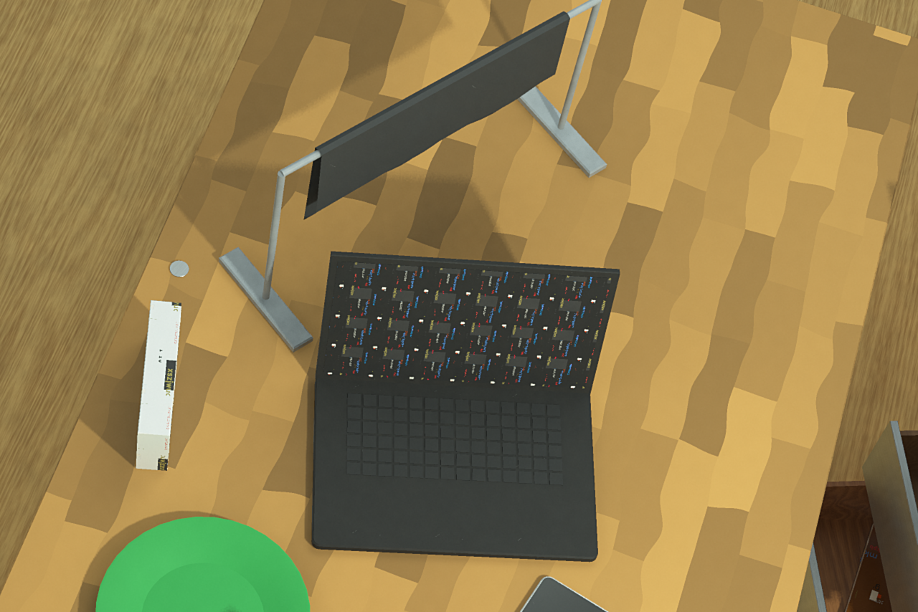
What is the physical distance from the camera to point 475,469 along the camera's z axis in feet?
9.416

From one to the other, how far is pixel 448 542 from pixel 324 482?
6.50 inches

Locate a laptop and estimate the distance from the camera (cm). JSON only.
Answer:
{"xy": [457, 407], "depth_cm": 291.2}

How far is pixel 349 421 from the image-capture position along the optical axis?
2.881m

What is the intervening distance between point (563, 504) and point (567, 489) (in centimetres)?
2.1

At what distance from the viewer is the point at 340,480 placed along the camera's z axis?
2839 millimetres

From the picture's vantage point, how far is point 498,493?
112.54 inches

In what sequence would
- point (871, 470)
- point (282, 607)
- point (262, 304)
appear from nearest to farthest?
point (282, 607), point (262, 304), point (871, 470)

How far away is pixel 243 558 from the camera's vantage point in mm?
2770

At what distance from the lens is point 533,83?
2973 mm

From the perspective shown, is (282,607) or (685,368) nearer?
(282,607)

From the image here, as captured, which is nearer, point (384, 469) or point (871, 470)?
point (384, 469)

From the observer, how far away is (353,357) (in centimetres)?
288.4

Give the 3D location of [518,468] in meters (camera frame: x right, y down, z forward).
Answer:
(0.072, 0.197, 2.880)

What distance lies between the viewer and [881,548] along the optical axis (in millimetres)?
3418

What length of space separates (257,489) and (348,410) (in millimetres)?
152

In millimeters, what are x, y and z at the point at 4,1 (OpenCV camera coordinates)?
(-754, -506, 3938)

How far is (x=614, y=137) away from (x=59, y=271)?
98.3 centimetres
